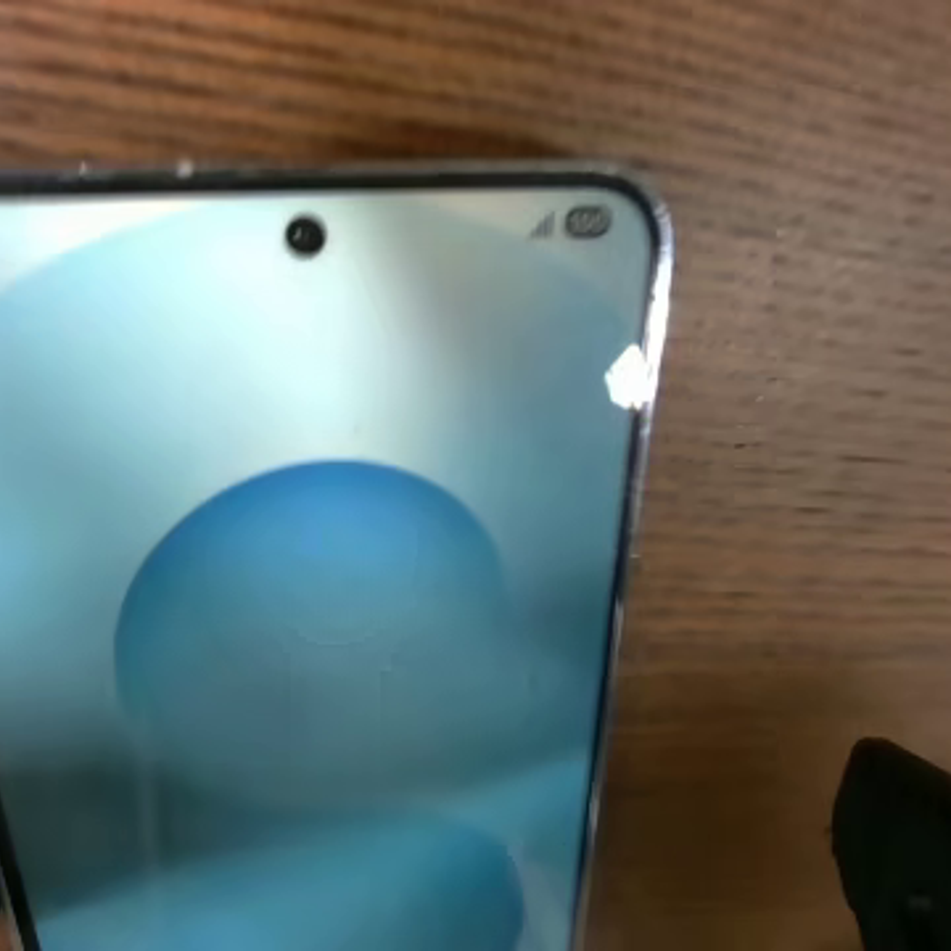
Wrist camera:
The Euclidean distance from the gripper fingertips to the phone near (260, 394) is 4.9cm.
